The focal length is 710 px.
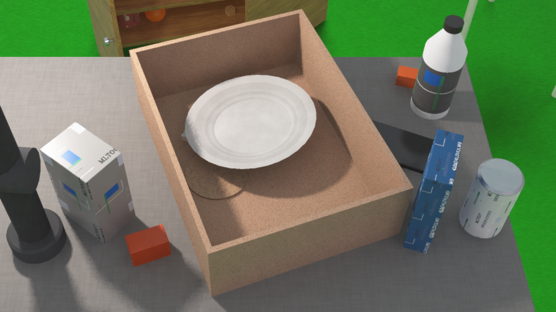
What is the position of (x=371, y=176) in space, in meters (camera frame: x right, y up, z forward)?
(0.145, -0.031, 1.103)

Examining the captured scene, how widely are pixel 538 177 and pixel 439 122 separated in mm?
1237

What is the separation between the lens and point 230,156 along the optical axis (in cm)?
111.9

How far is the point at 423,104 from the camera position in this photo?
120.7 cm

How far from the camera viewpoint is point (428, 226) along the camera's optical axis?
1009mm

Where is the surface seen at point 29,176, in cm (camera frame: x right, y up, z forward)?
(-31.5, -2.6, 90.2)

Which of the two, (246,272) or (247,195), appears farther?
(247,195)

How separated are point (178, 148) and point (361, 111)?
1.013 feet

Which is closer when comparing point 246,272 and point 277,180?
point 246,272

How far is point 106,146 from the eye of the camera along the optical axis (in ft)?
3.19

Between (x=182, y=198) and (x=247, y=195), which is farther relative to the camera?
(x=247, y=195)

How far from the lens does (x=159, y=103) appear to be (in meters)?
1.23

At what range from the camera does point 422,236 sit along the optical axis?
1031 millimetres

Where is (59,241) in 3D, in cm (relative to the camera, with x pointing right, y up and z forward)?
(-31.5, -12.4, 102.6)

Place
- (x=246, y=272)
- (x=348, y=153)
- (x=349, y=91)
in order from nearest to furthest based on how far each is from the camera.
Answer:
(x=246, y=272), (x=349, y=91), (x=348, y=153)

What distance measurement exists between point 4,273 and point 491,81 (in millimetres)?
1998

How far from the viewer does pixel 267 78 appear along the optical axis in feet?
4.01

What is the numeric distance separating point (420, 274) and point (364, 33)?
1799 mm

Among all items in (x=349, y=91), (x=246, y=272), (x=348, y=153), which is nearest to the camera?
(x=246, y=272)

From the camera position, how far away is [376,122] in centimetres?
121.0

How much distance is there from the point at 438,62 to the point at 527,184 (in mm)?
1316

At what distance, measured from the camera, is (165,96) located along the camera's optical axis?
48.73 inches

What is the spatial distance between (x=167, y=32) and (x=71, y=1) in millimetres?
436
